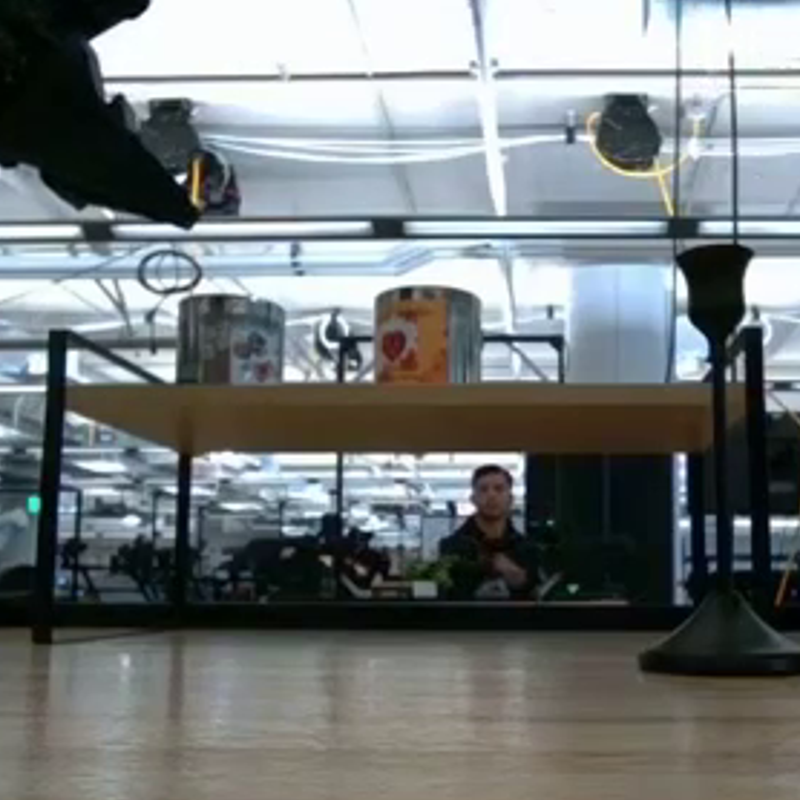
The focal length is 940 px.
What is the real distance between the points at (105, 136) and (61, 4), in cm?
7.1
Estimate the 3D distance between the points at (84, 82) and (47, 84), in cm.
1.6
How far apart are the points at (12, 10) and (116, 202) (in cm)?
8.8
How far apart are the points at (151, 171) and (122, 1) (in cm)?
10.0
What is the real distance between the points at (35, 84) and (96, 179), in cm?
4.3
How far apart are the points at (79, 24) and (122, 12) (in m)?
0.023
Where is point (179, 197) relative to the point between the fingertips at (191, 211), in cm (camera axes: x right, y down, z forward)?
0.1, -0.2, -1.6
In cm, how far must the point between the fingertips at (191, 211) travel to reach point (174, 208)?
1.7
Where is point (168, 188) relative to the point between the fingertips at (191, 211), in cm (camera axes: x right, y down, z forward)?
-0.4, -0.5, -1.9
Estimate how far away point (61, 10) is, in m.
0.434
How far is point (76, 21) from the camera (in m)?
0.448
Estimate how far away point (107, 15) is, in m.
0.458
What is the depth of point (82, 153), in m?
0.417
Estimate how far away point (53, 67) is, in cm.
39.5
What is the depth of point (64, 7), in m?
0.433
